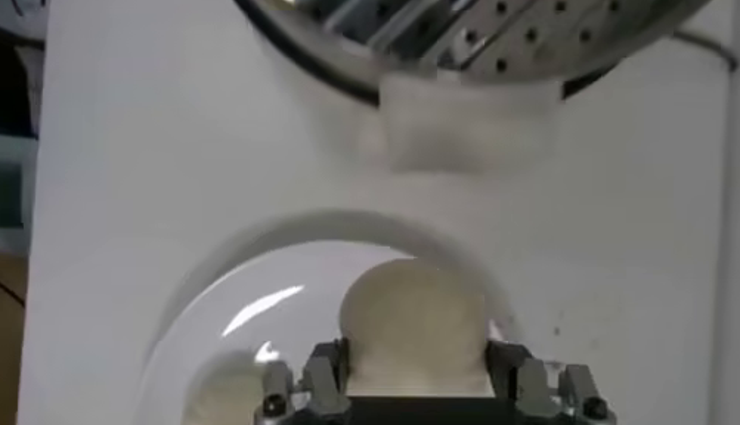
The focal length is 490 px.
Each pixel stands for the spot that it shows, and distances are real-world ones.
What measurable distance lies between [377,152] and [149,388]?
10.25 inches

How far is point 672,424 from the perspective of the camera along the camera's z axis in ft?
1.359

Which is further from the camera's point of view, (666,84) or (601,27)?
(666,84)

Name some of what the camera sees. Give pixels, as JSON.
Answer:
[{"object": "bun", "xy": [412, 320]}]

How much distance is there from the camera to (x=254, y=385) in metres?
0.378

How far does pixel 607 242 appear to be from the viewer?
0.422m

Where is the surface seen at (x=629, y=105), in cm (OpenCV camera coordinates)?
(23.3, -9.6, 43.0)

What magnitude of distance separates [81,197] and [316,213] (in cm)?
19.2

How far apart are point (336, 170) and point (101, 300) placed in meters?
0.220

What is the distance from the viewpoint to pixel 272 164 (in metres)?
0.419

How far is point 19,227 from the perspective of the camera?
0.914 meters

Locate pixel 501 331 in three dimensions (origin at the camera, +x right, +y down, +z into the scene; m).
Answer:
(0.114, 0.103, 0.412)

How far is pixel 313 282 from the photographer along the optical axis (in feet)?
1.303

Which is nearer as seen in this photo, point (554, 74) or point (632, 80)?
point (554, 74)

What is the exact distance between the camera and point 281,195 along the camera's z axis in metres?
0.417

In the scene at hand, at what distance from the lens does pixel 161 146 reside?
0.417 meters

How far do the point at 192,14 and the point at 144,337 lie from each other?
0.891 feet

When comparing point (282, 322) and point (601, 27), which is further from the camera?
point (282, 322)
